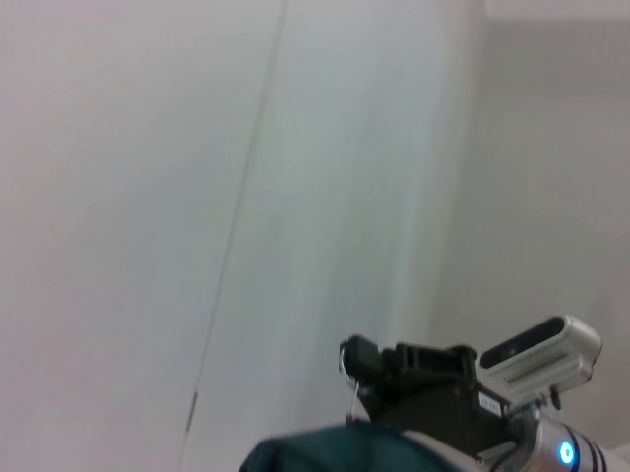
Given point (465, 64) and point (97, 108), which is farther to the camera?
point (465, 64)

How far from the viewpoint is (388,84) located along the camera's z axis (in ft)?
3.52

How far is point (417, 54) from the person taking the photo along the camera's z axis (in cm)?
119.4

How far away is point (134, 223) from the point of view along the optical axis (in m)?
0.55

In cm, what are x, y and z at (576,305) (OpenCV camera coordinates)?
(67.9, 17.0, 153.8)

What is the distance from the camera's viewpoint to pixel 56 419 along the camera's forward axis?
0.50 m

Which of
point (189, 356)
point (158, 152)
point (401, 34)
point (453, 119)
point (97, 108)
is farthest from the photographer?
point (453, 119)

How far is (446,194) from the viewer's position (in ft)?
5.12

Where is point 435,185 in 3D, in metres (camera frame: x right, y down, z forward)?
(0.308, -0.130, 1.461)

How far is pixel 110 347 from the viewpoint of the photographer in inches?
21.39

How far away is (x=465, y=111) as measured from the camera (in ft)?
5.24

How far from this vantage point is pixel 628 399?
4.830 feet

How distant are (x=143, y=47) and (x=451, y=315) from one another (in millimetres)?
1244

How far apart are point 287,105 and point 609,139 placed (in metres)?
1.13

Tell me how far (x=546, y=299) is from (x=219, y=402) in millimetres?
1100

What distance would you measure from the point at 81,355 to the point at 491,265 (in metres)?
1.28

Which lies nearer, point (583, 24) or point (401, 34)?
point (401, 34)
